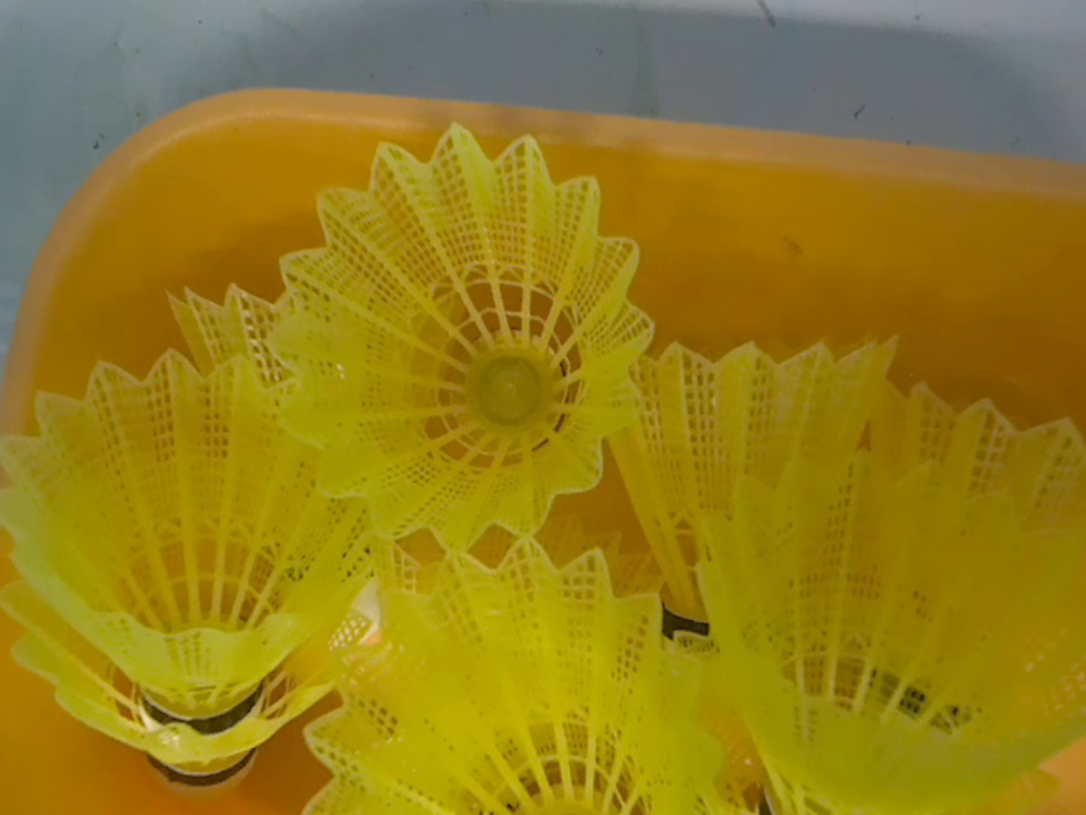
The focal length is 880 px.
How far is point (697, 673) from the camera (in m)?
0.153
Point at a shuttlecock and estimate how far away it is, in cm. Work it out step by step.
Position in the image: (464, 337)
Endpoints: (285, 307), (630, 368)
Size in pixels = sqrt((630 - 285)**2 + (368 - 307)**2) = 350 px
Real size ~ 6.5 cm
Distance from the camera = focal length * real size / size in pixels = 880 * 6.5 / 350 = 16.3 cm
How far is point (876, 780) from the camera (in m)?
0.141
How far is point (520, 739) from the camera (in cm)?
15.5
